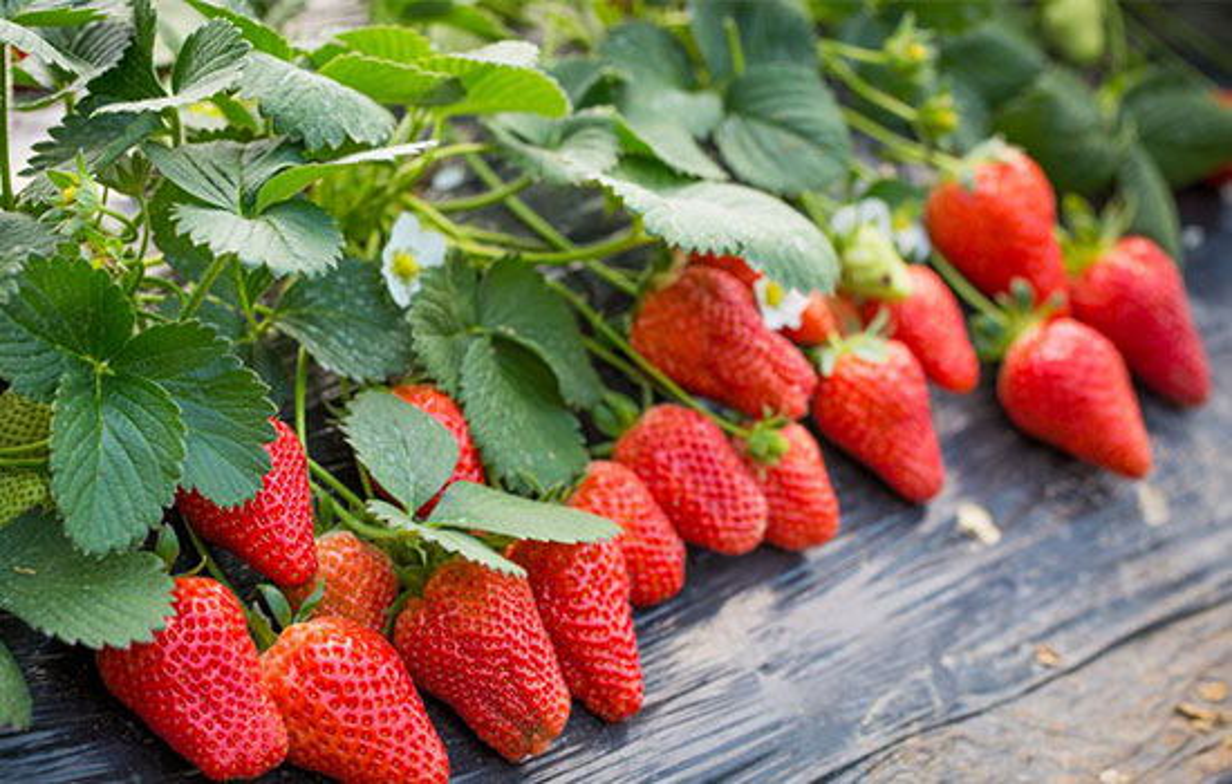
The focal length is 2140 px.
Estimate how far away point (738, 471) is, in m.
0.582
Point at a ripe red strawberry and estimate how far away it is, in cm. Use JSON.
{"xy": [487, 657], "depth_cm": 50.8}
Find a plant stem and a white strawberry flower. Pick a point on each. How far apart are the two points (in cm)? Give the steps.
Plant stem: at (899, 142), depth: about 71.3 cm
White strawberry flower: at (411, 256), depth: about 55.8 cm
Offset in the image plane: about 15.5 cm
Depth offset = 71.3 - 55.8 = 15.5 cm
Total distance = sqrt(offset in the image plane^2 + depth offset^2) = sqrt(15.5^2 + 15.5^2) = 21.9 cm
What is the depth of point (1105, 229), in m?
0.739
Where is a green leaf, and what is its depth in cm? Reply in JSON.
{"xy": [726, 222], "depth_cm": 53.7}
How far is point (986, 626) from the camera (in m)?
0.620
